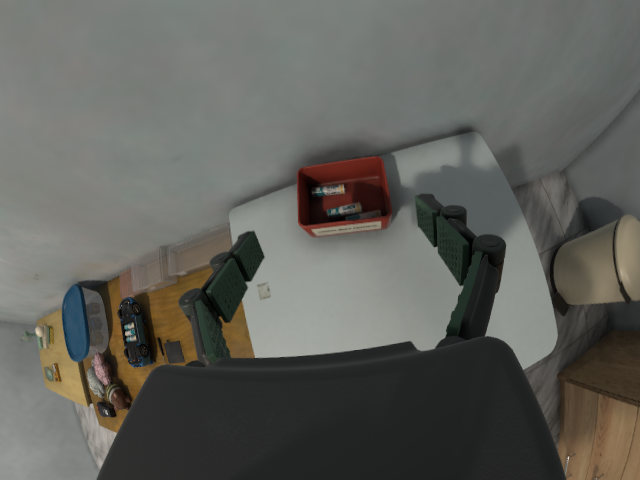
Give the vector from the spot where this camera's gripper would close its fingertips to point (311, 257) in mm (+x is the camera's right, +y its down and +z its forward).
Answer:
(-23, 30, 187)

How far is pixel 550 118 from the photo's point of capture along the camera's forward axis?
1.082ft

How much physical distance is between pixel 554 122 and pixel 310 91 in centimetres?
58.6

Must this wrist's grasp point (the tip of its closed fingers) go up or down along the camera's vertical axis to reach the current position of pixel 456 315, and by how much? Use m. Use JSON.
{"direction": "down", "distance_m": 0.028}

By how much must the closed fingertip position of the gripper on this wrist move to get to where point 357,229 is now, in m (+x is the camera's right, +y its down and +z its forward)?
(0.040, -0.009, 0.159)

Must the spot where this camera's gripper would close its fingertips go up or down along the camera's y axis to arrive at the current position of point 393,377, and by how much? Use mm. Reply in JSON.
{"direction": "down", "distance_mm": 30}

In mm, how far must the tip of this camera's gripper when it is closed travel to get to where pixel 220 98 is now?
182

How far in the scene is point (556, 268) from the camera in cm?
59.2

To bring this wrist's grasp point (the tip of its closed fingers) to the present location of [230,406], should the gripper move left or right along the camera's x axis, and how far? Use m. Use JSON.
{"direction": "left", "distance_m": 0.028}

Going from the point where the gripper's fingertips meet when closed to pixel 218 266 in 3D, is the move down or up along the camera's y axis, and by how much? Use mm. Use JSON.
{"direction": "down", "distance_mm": 22}

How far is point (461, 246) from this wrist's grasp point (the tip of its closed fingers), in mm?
90

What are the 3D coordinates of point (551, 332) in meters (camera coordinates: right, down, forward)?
(0.355, 0.142, 0.240)

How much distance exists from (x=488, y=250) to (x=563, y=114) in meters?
0.617

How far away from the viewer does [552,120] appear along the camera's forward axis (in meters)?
0.337

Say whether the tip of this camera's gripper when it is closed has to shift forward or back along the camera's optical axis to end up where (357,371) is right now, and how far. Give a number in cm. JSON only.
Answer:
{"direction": "back", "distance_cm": 12.8}

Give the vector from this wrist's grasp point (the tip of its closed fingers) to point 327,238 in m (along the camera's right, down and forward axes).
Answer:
(0.000, 0.003, 0.188)

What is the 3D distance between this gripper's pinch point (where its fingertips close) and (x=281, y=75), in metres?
0.168

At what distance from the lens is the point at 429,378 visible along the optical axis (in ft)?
0.116

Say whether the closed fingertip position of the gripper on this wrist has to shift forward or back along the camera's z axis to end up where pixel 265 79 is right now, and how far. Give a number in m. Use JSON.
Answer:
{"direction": "forward", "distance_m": 0.034}

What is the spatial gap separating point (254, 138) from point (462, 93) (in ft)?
0.968
